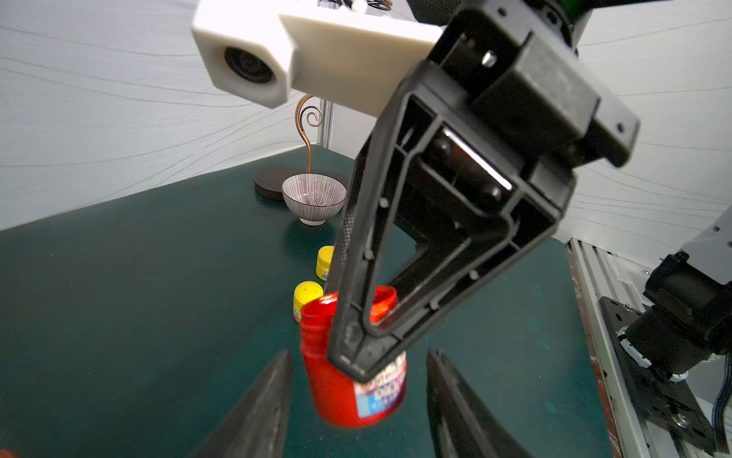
What left-right shift would put the TCP in line with the red paint jar near (344, 388)?
6 millimetres to the left, more or less.
